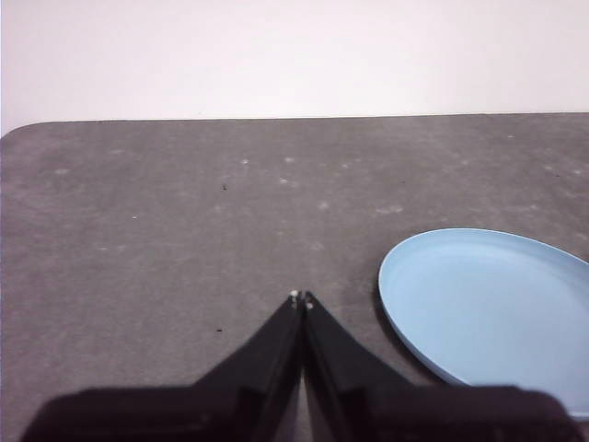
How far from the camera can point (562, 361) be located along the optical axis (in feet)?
0.989

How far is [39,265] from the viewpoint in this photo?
1.243 feet

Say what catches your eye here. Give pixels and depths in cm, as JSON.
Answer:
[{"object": "plate", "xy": [488, 313], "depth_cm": 34.2}]

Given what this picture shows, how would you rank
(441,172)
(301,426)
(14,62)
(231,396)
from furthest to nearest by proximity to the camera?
(14,62) → (441,172) → (301,426) → (231,396)

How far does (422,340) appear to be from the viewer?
1.031 feet

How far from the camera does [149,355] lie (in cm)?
29.7

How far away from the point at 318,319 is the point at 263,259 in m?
0.295

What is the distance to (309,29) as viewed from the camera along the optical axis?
2.351ft

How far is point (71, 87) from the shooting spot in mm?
700

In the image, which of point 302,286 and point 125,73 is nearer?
point 302,286

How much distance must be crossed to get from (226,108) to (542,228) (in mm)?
541

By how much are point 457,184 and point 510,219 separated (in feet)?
0.307

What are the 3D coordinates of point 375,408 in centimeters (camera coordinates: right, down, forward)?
(0.9, 2.4, 5.3)

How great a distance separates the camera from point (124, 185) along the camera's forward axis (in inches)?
20.47

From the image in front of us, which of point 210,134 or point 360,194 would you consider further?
point 210,134

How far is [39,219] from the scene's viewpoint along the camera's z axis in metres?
0.447

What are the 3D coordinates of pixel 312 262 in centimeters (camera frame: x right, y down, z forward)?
(1.0, 3.9, 39.8)

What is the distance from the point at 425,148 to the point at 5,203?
57.6 centimetres
